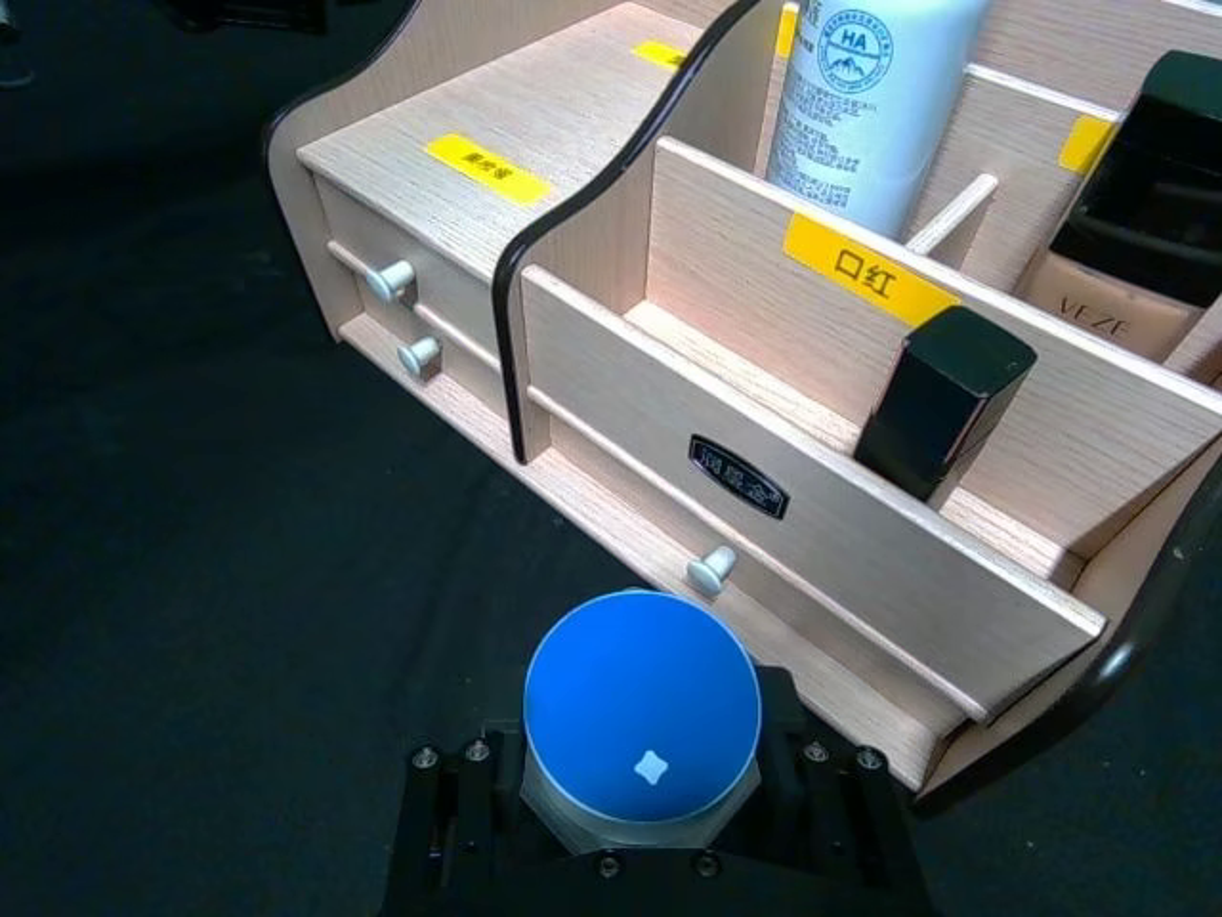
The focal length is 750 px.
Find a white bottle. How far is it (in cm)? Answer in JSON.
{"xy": [875, 65], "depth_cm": 17.6}
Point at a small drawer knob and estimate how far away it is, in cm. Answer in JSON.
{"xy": [711, 572], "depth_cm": 22.4}
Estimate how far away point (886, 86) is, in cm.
17.9
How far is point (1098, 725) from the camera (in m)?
0.218
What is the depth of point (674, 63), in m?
0.295
